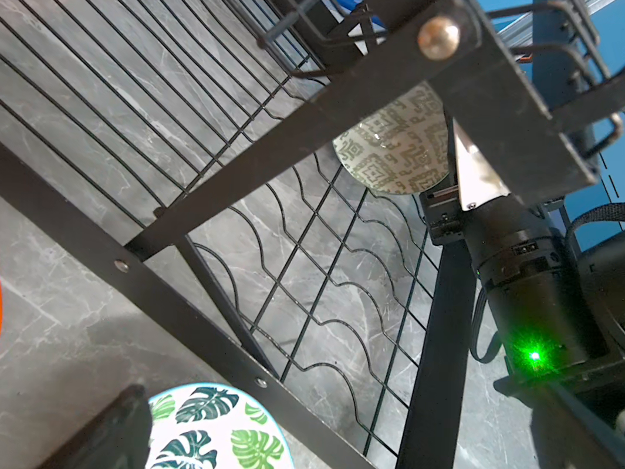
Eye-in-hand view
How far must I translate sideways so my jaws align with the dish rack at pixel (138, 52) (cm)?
Something like 15.5 cm to the left.
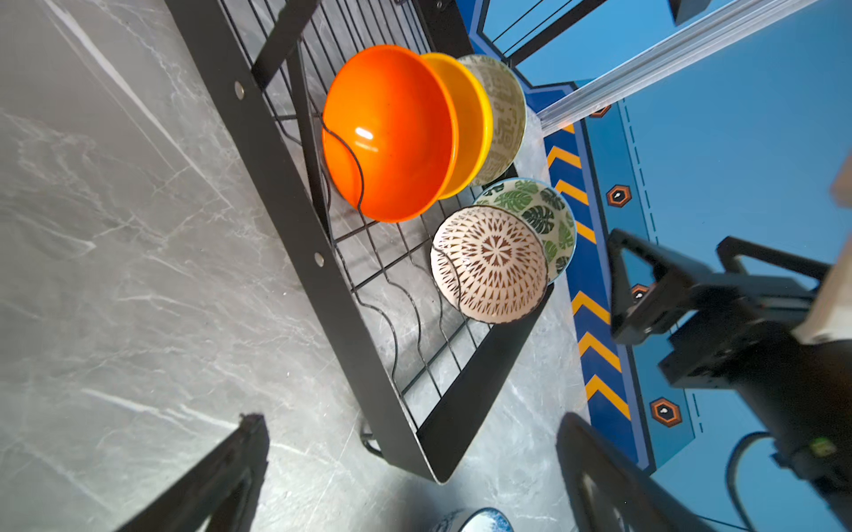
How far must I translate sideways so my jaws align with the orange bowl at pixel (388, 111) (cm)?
Something like 2.1 cm to the left.
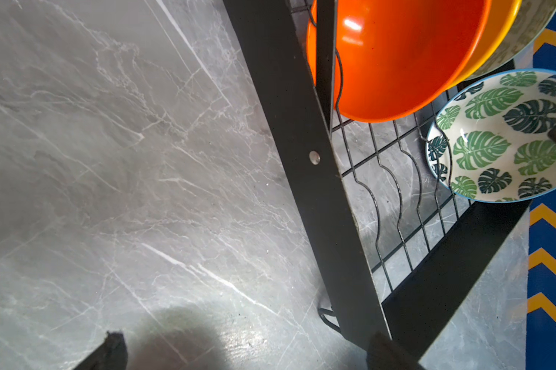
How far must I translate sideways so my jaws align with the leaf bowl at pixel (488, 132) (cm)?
Something like 27.2 cm to the right.
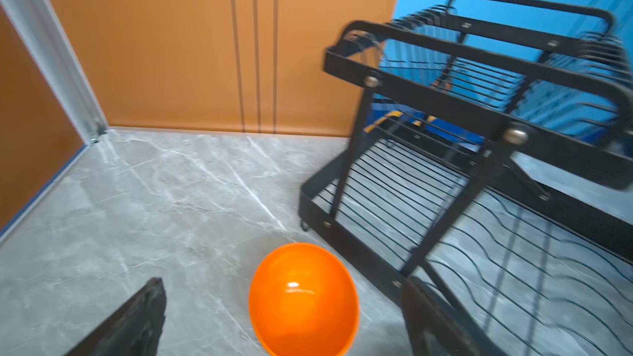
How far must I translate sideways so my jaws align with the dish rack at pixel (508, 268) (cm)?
Something like 30.8 cm to the right.
